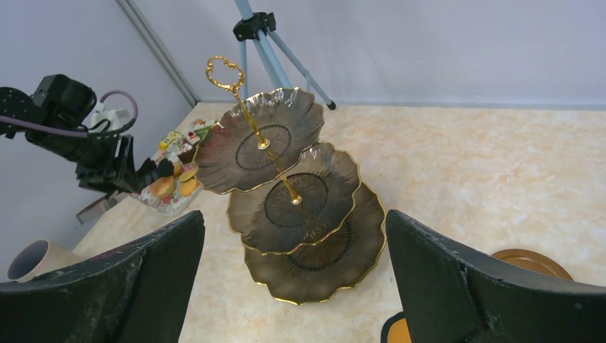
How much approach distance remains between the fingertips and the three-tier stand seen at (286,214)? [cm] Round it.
17 centimeters ahead.
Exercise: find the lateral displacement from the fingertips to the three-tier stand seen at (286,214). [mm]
Approximately 20 millimeters to the left.
